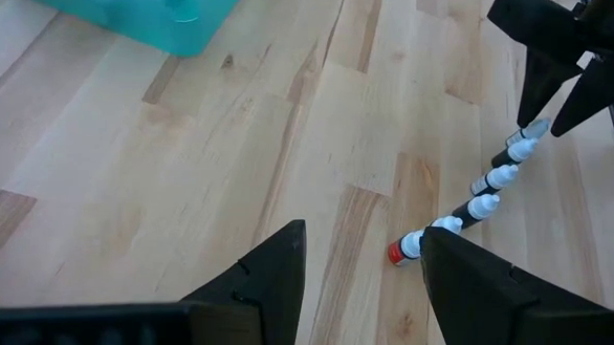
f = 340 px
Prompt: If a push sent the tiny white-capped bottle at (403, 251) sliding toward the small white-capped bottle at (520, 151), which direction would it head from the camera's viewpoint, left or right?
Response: right

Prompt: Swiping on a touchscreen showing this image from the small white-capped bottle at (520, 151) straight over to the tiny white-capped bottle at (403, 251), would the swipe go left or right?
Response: left

